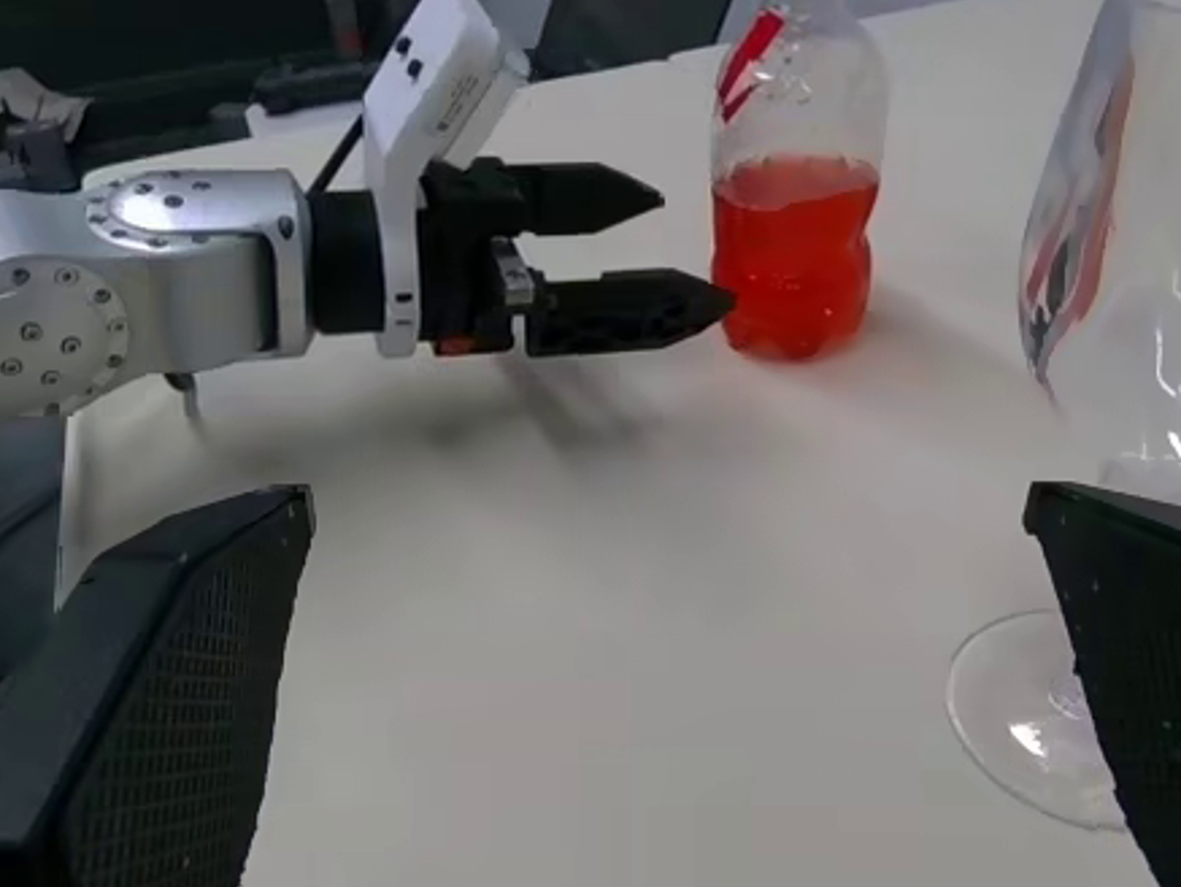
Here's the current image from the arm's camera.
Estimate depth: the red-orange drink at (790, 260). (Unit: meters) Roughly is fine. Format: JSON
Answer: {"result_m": 0.39}
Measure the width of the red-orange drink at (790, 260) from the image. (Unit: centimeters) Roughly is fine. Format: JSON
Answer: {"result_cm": 6}
